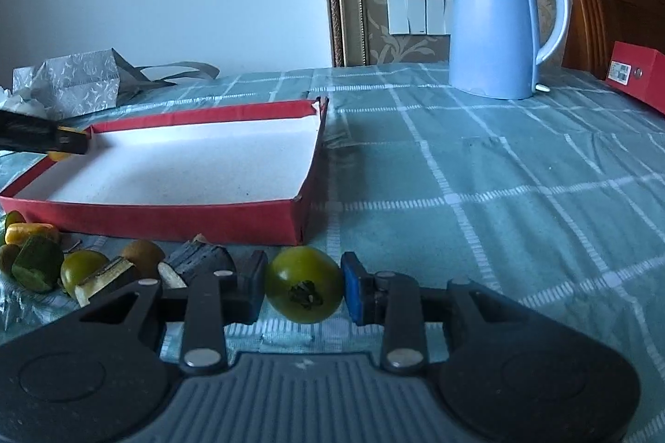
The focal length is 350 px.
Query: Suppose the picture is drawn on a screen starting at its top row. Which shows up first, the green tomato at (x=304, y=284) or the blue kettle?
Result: The blue kettle.
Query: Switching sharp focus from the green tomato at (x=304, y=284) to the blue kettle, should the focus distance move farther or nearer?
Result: Farther.
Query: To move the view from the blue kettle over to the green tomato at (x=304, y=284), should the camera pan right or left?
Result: Left.
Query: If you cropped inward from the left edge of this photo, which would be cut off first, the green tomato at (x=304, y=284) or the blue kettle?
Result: The green tomato.
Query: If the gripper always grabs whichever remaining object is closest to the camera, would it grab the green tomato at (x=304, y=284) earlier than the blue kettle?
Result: Yes.
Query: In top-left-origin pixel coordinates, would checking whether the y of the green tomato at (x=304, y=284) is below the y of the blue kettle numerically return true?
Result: No.
